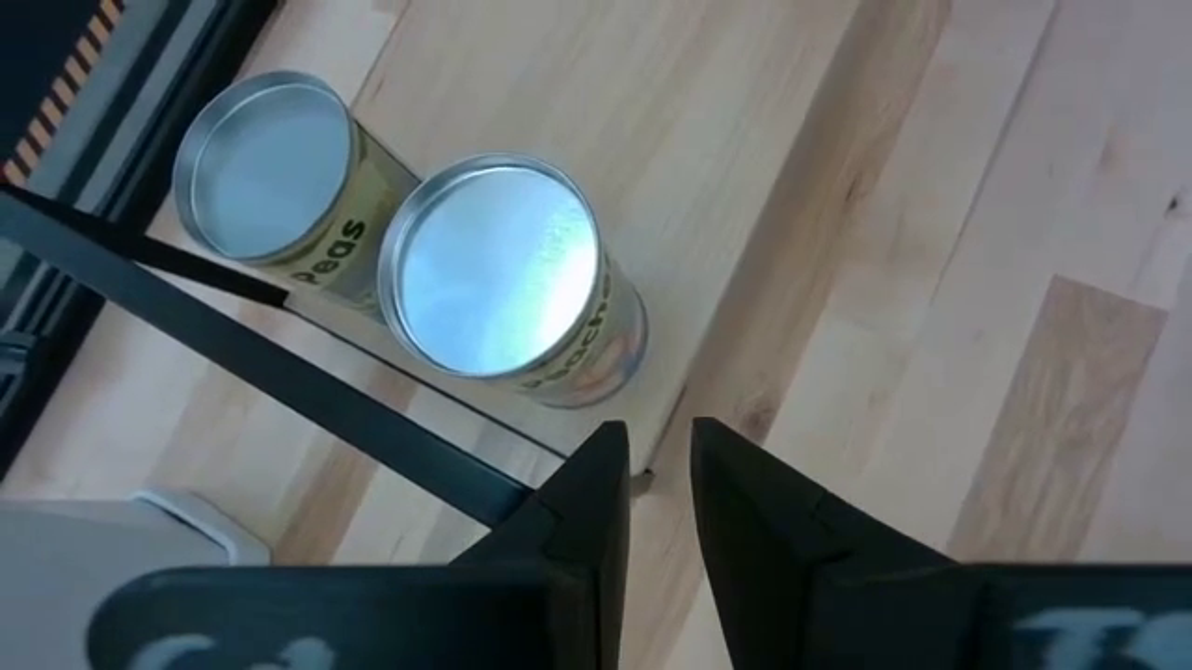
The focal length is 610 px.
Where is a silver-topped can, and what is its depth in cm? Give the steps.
Position in the image: (291, 187)
Edges: (266, 269), (332, 89)
Span in pixels = sqrt((332 - 266)^2 + (269 - 89)^2) = 192 px
Actual span ≈ 6.3 cm
Depth = focal length * actual span / span in pixels = 610 * 6.3 / 192 = 20.0 cm
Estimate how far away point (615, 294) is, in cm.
19.3
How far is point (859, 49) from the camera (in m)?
0.315
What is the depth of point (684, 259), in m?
0.263
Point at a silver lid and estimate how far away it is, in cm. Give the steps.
Position in the image: (490, 250)
Edges: (439, 365), (541, 162)
Span in pixels = sqrt((541 - 439)^2 + (365 - 162)^2) = 227 px
Actual span ≈ 6.6 cm
Depth = focal length * actual span / span in pixels = 610 * 6.6 / 227 = 17.7 cm
